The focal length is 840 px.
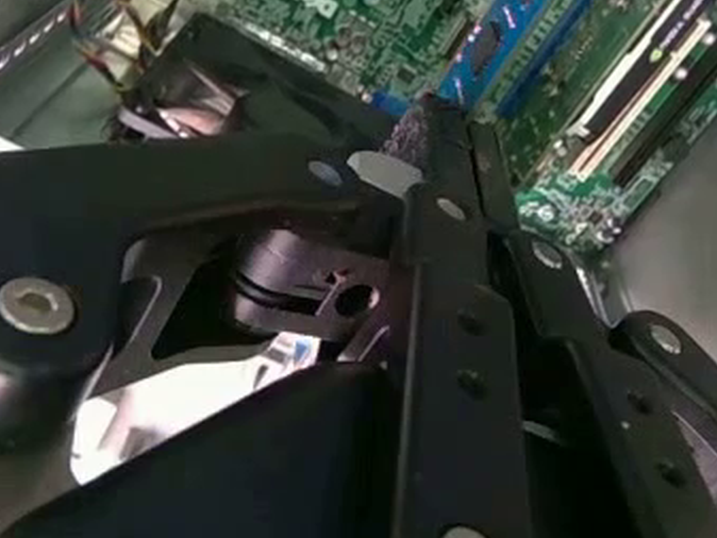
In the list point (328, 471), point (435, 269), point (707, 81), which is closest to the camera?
point (328, 471)

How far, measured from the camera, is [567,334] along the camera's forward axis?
0.109m

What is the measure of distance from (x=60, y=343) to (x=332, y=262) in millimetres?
47

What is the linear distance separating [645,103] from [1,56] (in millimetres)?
249

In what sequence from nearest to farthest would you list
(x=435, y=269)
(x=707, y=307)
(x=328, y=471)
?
1. (x=328, y=471)
2. (x=435, y=269)
3. (x=707, y=307)

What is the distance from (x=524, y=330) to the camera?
111mm

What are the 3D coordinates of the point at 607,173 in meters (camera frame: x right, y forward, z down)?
(0.115, 0.383, -0.044)

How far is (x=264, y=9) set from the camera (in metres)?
0.354

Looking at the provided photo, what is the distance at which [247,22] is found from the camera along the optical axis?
35.8 centimetres

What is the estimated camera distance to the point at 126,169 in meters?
0.095

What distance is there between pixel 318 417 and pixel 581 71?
253 mm

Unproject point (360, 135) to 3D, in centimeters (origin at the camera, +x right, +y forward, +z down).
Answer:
(0.1, 30.9, -5.0)

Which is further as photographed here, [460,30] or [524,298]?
[460,30]

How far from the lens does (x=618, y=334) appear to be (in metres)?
0.119

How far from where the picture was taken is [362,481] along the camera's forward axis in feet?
0.254

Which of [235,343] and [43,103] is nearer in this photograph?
[235,343]

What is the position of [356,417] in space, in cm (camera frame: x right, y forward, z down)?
(0.0, 8.4, 1.5)

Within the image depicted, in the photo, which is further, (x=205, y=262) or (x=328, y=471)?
(x=205, y=262)

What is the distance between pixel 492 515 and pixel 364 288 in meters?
0.052

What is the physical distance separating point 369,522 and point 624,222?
1.164ft

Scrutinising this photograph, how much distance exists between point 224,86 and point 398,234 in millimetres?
189

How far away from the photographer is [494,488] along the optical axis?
0.240 ft

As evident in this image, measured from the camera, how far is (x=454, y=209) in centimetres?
13.3
